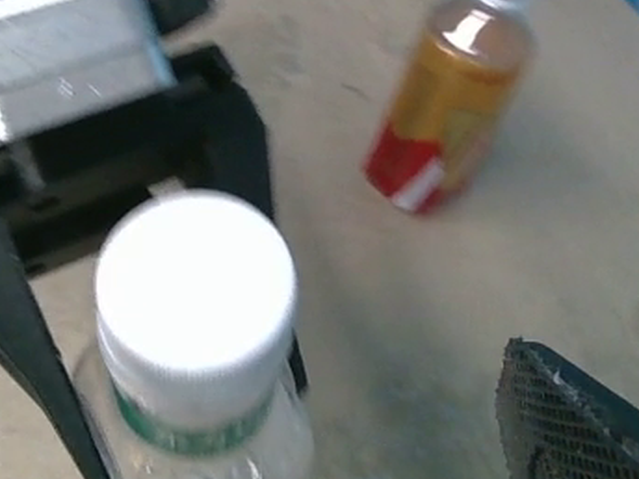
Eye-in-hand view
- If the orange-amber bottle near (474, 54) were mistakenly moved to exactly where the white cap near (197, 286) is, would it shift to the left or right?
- Left.
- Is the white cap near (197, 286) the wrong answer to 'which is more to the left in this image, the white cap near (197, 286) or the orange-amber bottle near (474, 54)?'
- No.
